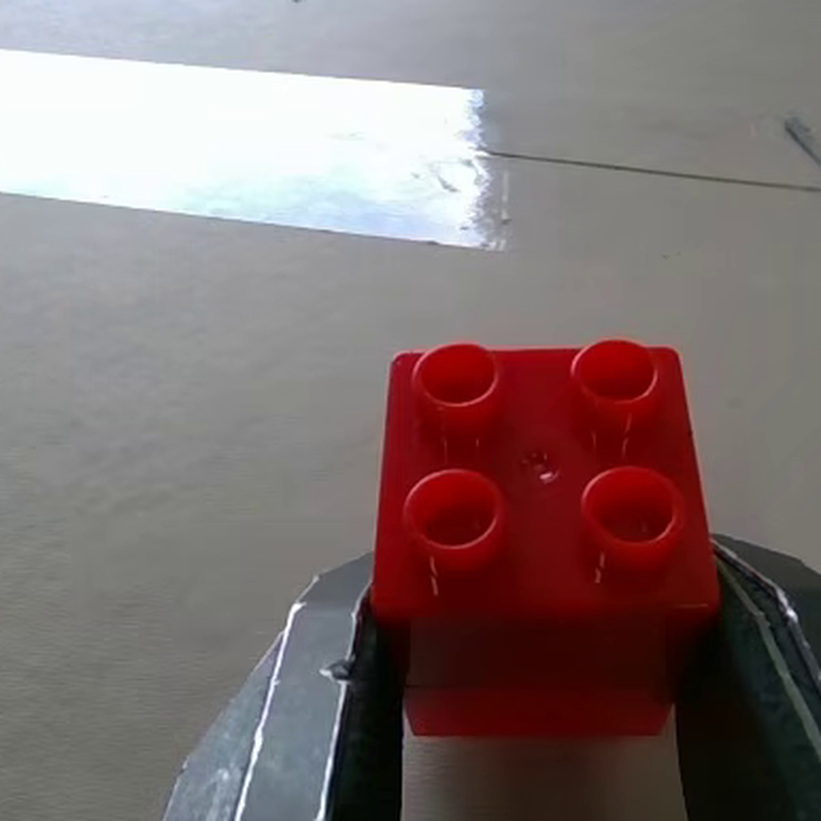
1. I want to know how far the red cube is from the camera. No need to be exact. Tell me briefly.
About 3 inches.
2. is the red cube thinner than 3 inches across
Yes.
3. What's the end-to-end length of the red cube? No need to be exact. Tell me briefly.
Looks like 2 inches.
